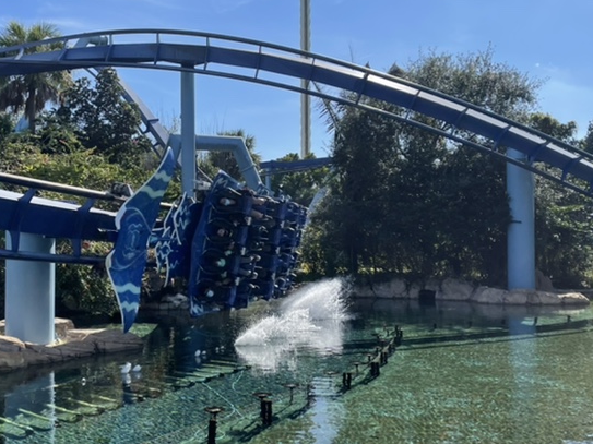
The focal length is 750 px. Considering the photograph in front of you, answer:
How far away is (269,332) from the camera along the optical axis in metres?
18.8

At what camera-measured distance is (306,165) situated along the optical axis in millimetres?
35376

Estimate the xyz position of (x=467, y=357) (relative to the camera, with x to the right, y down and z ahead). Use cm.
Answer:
(336, 267, 1505)

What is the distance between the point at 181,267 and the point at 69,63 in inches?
364

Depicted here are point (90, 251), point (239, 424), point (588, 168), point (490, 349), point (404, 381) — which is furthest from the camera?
point (588, 168)

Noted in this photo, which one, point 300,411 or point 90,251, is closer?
point 300,411

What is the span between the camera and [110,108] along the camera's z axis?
32.8 meters

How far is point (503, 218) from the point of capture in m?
28.1

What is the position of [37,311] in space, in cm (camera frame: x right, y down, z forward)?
(-506, 175, 1427)

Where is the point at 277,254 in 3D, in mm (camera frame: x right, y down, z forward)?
(-401, 695, 15873)

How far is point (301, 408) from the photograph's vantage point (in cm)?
1024

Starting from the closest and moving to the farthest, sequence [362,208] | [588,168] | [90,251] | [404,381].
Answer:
[404,381]
[90,251]
[588,168]
[362,208]

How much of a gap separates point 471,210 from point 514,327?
9.23 m

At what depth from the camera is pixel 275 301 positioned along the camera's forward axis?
26.0 m

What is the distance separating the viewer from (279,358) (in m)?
14.7

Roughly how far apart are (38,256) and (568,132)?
36.3 meters

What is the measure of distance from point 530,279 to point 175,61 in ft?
48.6

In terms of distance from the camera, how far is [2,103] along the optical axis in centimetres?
2863

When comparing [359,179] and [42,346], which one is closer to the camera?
[42,346]

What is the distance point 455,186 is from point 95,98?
16.0 m

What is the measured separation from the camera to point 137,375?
42.0 ft

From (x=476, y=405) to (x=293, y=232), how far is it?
22.7ft
